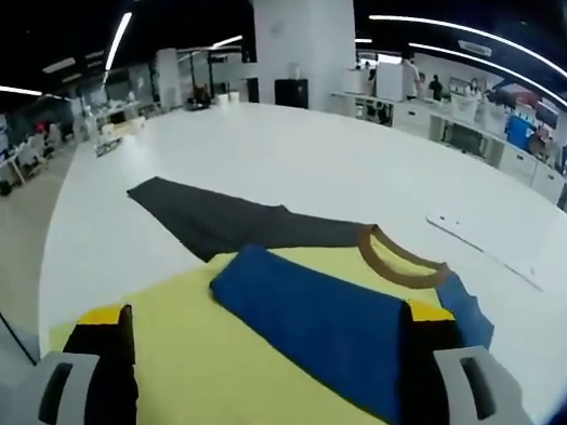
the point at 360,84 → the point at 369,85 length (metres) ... 0.11
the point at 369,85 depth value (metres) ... 2.10
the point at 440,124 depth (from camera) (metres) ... 2.01
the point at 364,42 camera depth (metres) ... 5.15
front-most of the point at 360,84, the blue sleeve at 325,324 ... blue sleeve at 325,324
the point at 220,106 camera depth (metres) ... 1.36
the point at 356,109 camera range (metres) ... 3.11
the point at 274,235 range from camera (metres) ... 0.31
